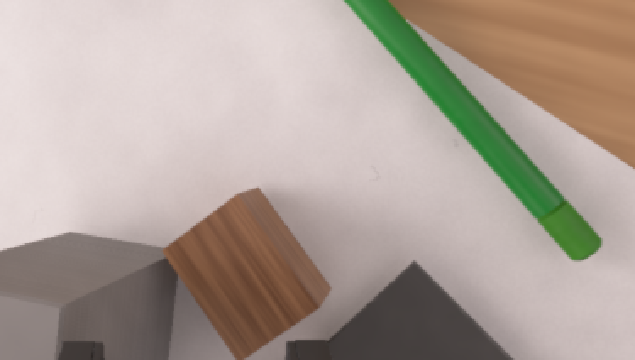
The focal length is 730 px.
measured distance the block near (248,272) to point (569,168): 0.087 meters
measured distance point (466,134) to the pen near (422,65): 0.021 meters
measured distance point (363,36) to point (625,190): 0.077 meters
